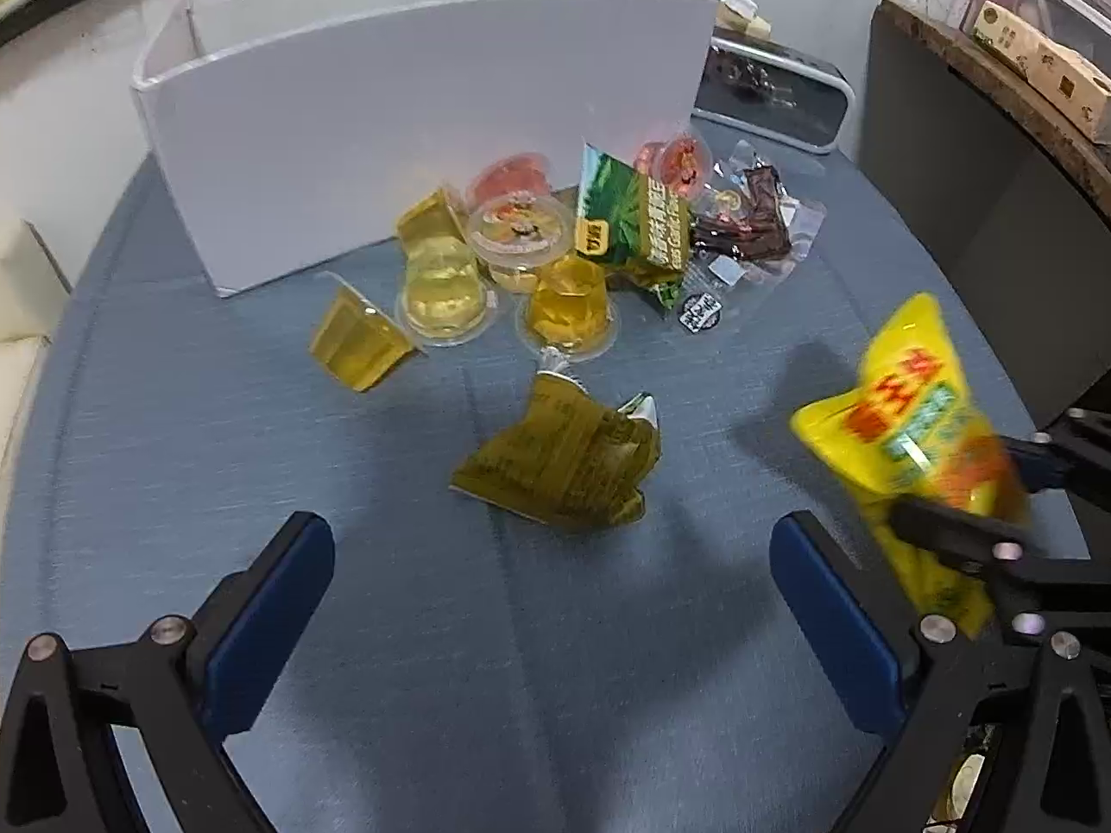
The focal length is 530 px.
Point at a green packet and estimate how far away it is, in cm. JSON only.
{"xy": [630, 222], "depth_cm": 21.9}
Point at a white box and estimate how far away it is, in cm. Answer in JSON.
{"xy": [308, 97], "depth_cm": 17.7}
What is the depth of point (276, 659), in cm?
7.6
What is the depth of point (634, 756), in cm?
13.7
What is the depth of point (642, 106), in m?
0.271
